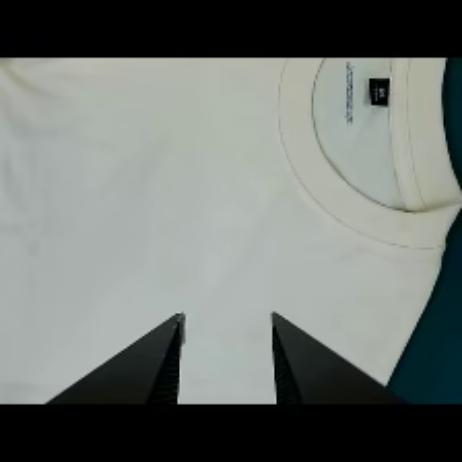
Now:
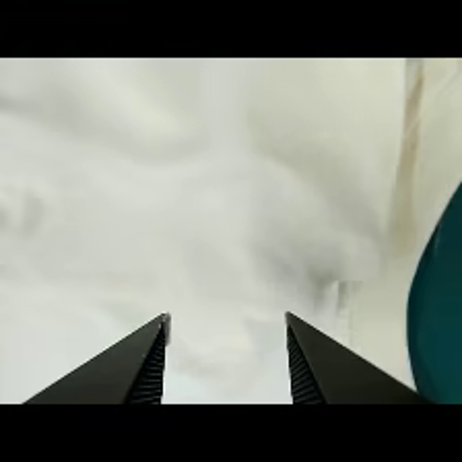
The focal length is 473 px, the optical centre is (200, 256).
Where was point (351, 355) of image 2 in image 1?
on the gripper
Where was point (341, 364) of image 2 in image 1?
on the gripper
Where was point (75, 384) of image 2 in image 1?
on the gripper
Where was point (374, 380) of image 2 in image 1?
on the gripper
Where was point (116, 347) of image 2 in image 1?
on the gripper
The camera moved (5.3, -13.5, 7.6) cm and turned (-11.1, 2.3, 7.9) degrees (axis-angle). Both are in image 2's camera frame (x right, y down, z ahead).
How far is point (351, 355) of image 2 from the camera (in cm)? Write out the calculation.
In image 1: it moves with the camera, so can't triangulate
Depth ≈ 12.6 cm
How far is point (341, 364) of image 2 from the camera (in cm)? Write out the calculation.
In image 1: it moves with the camera, so can't triangulate
Depth ≈ 12.1 cm
